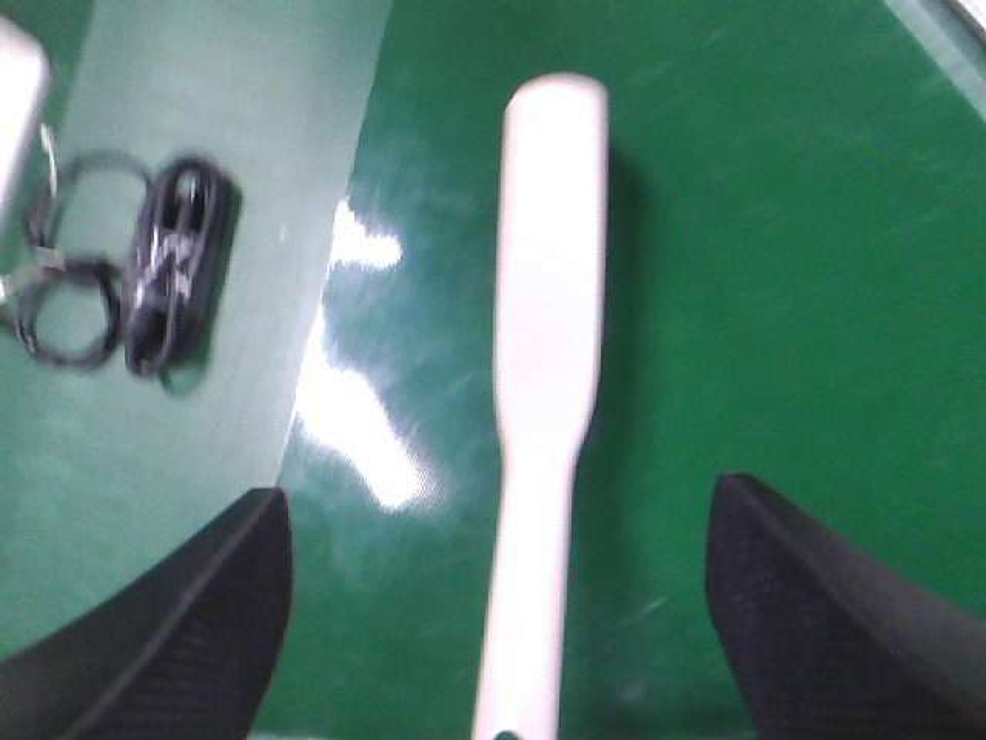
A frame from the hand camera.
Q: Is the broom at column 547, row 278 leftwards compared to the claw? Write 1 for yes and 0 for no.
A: 0
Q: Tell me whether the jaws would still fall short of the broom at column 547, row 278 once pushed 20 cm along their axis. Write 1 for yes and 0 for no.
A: 0
